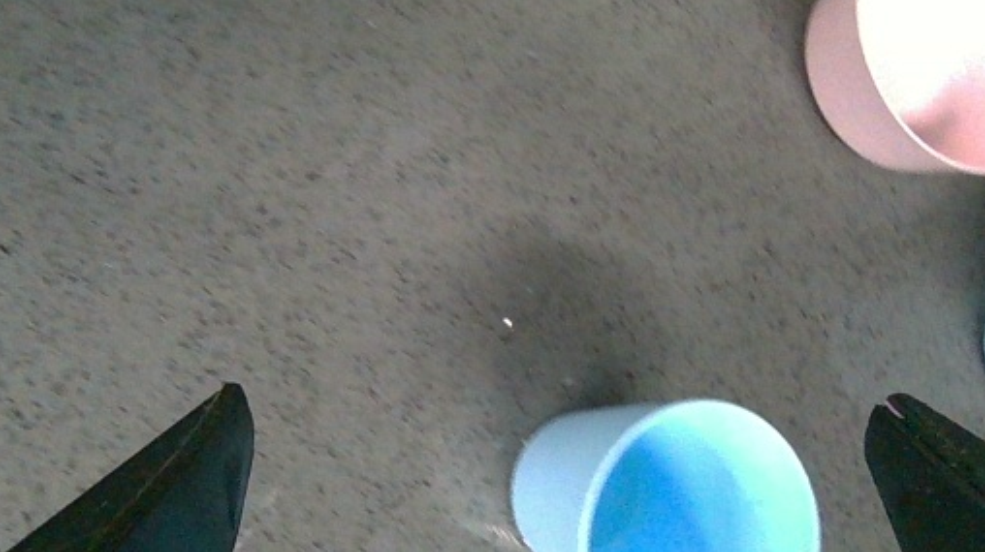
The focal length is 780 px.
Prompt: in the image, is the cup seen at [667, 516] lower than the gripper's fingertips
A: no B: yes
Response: B

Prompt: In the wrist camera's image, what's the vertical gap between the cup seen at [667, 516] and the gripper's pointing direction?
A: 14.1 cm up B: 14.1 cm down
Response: B

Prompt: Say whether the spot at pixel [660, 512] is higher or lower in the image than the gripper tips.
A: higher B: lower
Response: B

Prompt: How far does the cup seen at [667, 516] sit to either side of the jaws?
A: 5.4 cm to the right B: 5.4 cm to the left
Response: A

